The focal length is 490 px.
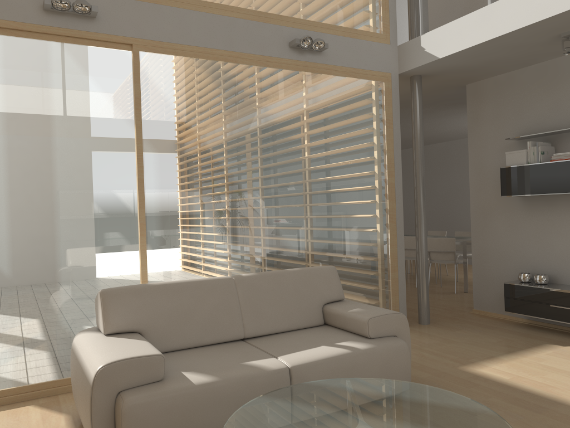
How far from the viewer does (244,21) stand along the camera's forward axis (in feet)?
14.4

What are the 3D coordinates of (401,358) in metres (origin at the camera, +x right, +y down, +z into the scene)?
(0.75, 0.93, 3.18)

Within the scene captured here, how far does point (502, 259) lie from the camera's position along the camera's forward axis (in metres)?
5.50

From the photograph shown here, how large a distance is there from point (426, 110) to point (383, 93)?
239 cm

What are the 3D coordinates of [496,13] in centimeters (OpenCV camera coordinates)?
(180, -170, 420)

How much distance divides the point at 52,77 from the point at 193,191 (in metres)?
1.36

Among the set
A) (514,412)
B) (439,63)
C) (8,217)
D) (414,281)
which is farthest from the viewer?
(414,281)

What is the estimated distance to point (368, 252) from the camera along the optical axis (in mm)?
5039

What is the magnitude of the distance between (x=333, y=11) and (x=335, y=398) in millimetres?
3808

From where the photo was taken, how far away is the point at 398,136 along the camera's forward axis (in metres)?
5.26

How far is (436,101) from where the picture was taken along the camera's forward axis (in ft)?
22.1

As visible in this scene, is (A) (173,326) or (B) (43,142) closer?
(A) (173,326)

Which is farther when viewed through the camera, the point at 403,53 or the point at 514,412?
the point at 403,53

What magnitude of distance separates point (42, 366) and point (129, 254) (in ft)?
3.30

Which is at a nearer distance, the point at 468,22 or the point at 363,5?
the point at 468,22

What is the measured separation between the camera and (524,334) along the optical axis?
481cm

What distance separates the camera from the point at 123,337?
2.89 m

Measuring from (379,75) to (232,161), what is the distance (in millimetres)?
1925

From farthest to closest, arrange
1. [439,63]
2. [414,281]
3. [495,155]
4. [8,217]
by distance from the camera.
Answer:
[414,281], [495,155], [439,63], [8,217]

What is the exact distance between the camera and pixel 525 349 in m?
4.32

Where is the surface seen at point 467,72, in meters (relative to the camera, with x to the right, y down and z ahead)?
(1.96, -1.52, 5.29)

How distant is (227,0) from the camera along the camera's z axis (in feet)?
14.2

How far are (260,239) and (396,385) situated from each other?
2.17 m
